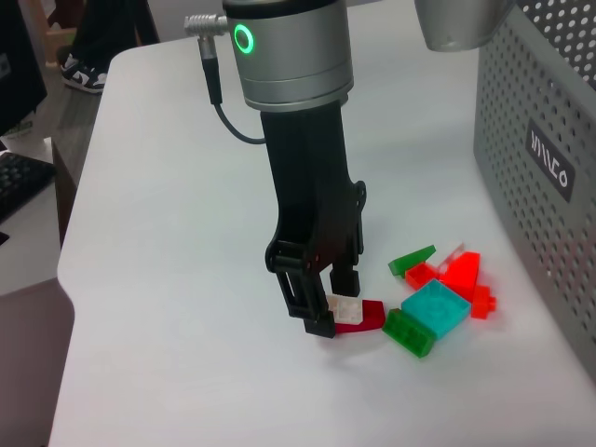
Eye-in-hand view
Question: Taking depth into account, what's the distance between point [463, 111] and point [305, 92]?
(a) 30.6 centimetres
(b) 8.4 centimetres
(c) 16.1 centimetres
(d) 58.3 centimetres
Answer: (a)

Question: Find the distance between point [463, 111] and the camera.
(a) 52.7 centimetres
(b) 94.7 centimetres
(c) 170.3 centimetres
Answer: (a)

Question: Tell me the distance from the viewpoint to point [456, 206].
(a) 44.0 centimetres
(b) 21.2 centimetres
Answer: (a)

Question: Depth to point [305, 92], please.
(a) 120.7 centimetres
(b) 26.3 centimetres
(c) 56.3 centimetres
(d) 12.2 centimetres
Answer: (b)

